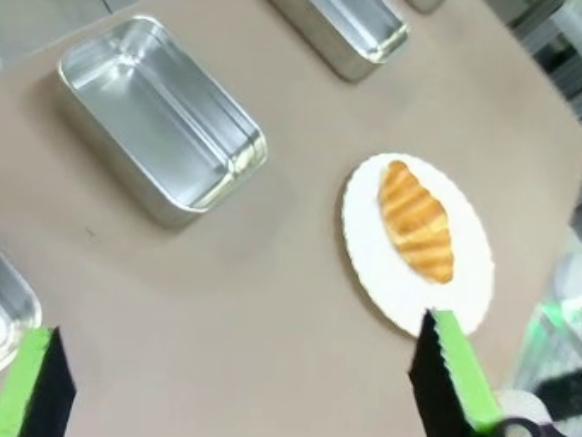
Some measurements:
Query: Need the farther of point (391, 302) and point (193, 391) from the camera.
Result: Point (391, 302)
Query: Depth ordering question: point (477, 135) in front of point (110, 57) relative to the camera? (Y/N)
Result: N
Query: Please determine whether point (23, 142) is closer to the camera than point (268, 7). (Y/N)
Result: Y
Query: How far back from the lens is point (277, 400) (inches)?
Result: 21.3 inches
